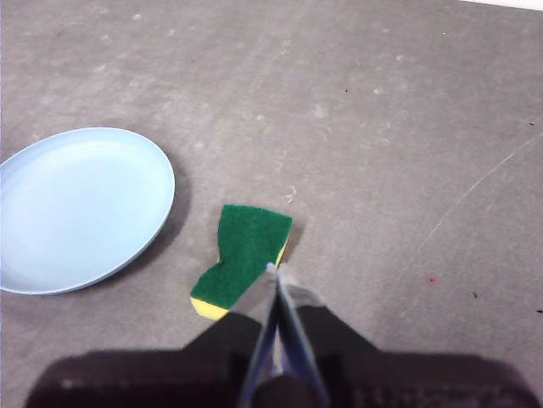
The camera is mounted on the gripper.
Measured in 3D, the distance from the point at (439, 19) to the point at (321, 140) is 33cm.
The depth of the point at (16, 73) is 54cm.
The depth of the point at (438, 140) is 45cm.
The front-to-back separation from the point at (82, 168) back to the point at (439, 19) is 18cm.
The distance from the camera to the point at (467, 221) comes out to 38cm.
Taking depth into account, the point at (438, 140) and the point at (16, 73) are 57cm apart.
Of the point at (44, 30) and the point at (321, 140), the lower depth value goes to the point at (321, 140).
